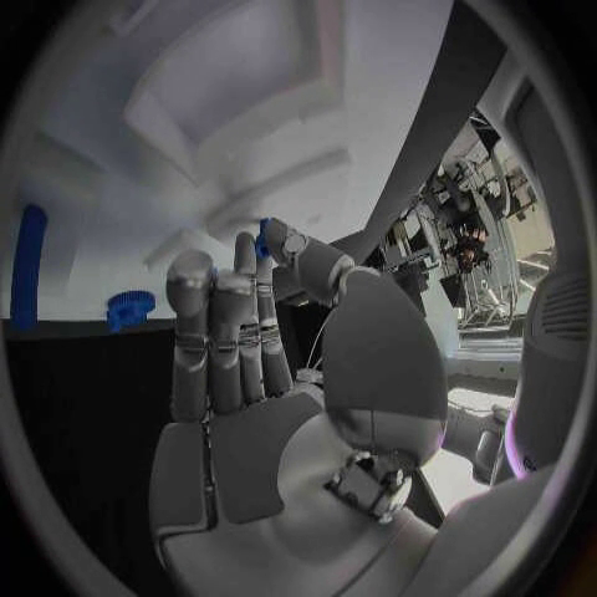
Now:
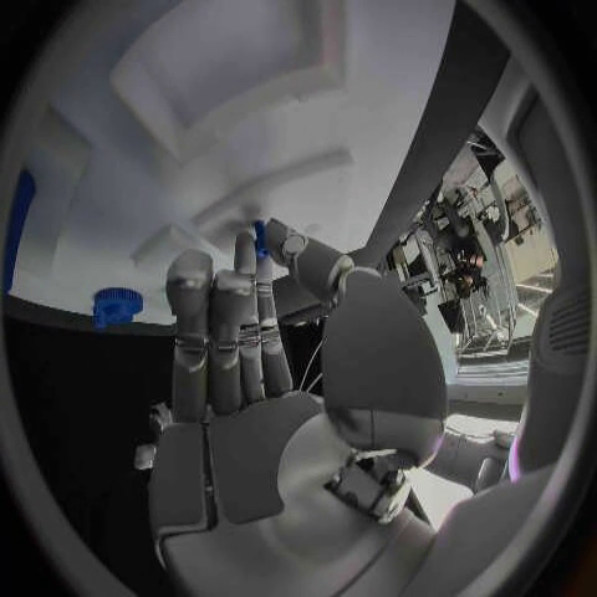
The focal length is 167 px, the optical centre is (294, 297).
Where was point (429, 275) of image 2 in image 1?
[430, 250]
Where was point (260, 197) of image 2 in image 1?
[263, 197]
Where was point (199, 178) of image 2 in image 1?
[207, 187]
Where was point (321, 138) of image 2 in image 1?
[320, 141]
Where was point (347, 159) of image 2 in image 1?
[346, 157]
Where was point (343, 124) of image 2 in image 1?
[341, 127]
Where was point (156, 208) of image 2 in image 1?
[166, 217]
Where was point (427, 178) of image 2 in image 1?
[424, 165]
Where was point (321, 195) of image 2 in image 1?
[321, 191]
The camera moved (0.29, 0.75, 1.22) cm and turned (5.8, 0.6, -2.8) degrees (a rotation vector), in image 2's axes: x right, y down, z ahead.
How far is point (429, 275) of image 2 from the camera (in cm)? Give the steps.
In image 1: (430, 250)
Lens distortion: too large to triangulate
Depth by eye ≈ 105.6 cm
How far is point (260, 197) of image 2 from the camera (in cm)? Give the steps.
In image 1: (263, 197)
Lens distortion: too large to triangulate
Depth by eye ≈ 10.1 cm
